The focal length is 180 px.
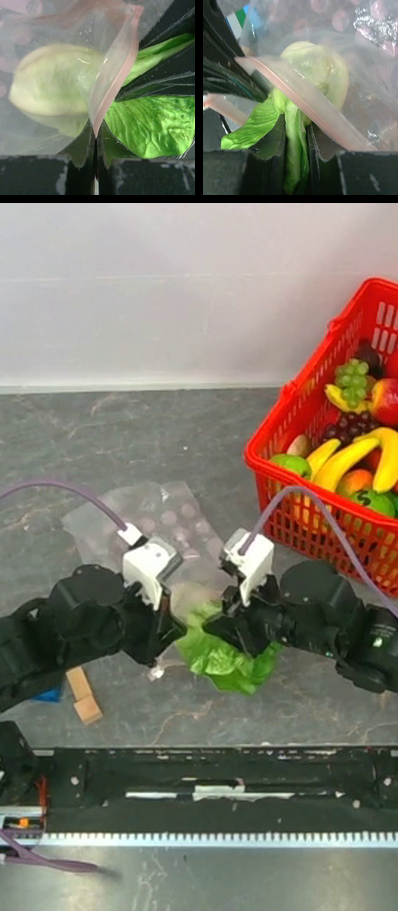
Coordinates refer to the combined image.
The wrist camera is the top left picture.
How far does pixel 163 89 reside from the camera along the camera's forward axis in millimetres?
143

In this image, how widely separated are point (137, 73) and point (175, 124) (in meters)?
0.055

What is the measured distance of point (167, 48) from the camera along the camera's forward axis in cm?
11.7

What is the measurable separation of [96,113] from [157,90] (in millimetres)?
56

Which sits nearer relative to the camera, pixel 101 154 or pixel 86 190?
pixel 86 190

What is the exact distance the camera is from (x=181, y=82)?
12.9 centimetres

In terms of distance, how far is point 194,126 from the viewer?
0.484ft

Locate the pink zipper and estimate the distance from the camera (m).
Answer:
[117,78], 0.109 m

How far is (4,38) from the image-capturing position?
273 mm

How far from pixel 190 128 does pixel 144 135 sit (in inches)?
1.43

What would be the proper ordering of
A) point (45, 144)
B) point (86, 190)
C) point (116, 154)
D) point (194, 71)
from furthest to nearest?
point (45, 144), point (194, 71), point (116, 154), point (86, 190)

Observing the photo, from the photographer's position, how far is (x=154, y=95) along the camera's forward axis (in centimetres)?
15.2

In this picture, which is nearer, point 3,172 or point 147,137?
point 3,172

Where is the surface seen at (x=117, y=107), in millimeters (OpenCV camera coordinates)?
(17, 8, 158)

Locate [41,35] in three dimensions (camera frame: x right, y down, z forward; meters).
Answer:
(-0.083, -0.091, 0.269)

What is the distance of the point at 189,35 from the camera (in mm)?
112

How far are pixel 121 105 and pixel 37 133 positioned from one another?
0.518 feet

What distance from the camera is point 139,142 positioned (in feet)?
0.497
